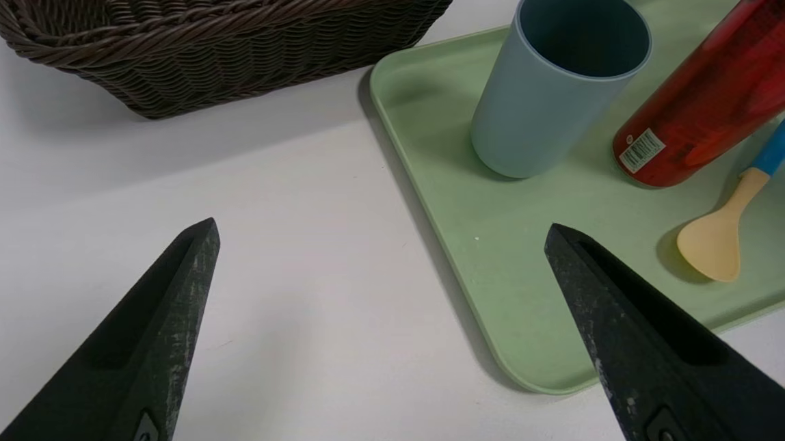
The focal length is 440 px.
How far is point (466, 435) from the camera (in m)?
0.245
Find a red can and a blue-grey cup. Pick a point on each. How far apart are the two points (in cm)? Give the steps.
Red can: pixel (719, 96), depth ≈ 23.7 cm
Blue-grey cup: pixel (576, 46), depth ≈ 26.1 cm
Gap in the image plane ≈ 7.5 cm
Depth gap = 26.1 − 23.7 = 2.4 cm
Total distance = √(gap in the image plane² + depth gap²) = √(7.5² + 2.4²) = 7.9 cm
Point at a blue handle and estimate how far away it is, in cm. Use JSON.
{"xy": [771, 156], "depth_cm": 30.4}
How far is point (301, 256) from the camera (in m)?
0.285
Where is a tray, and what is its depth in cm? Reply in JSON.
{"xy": [491, 212], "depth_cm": 29.8}
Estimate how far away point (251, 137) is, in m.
0.321
